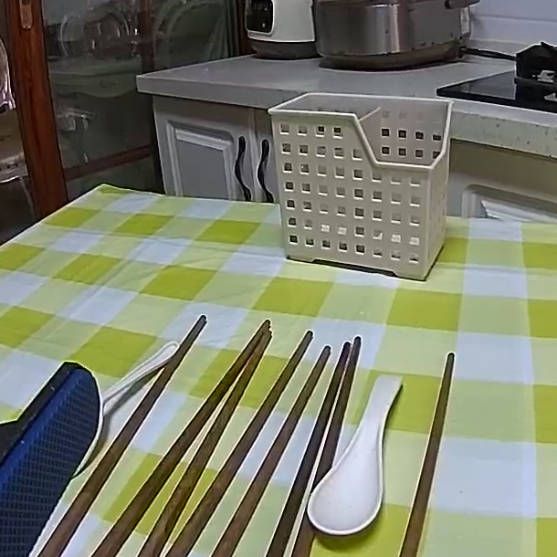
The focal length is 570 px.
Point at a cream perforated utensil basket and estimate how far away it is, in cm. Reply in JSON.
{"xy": [359, 186], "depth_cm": 48.5}
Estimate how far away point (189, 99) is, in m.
1.169
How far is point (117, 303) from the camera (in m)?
0.475
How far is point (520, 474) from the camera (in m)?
0.284
